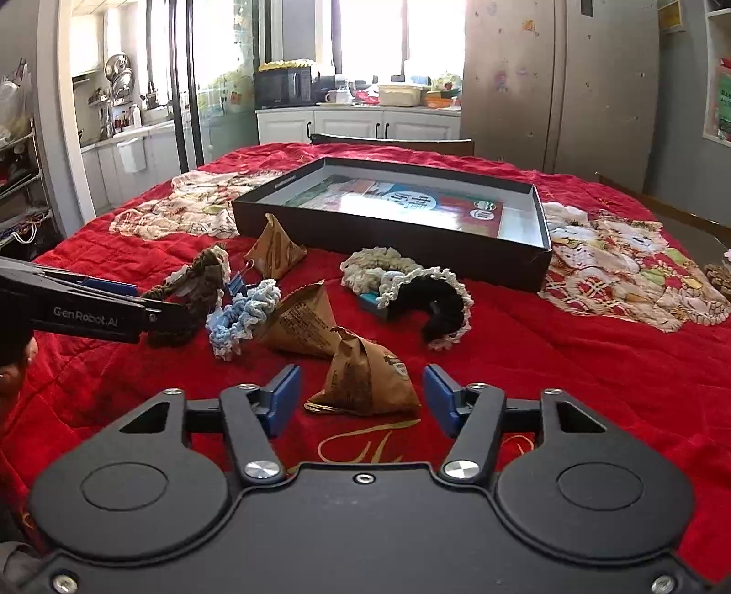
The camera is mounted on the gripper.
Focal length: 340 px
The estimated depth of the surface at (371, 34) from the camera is 189 cm.
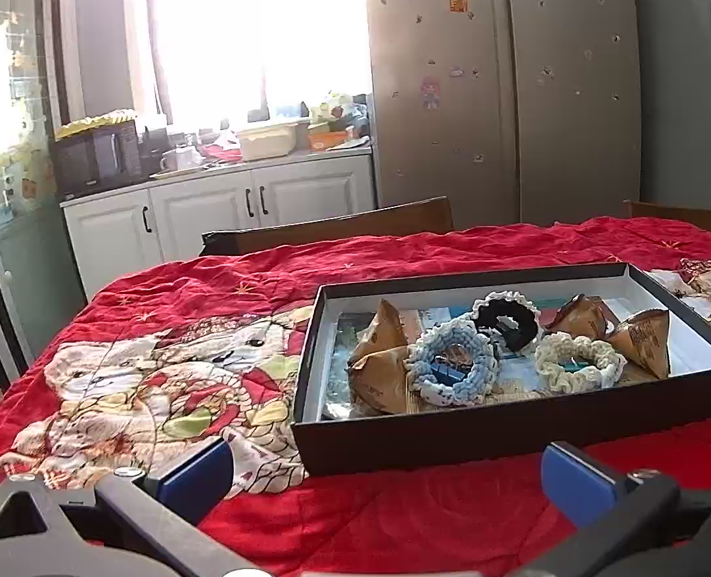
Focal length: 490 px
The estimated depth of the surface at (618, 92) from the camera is 136 cm.
